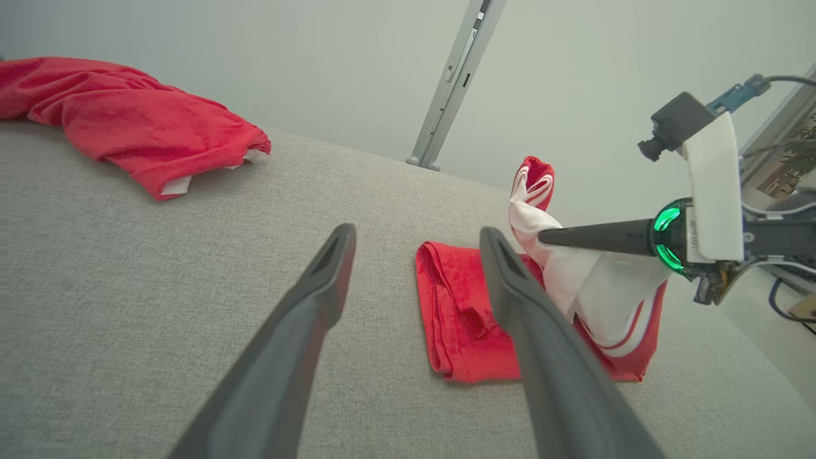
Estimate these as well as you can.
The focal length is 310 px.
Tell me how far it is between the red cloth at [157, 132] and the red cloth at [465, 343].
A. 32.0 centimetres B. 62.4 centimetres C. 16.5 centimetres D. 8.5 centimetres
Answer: A
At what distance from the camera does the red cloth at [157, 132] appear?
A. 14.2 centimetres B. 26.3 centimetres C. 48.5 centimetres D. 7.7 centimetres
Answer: B
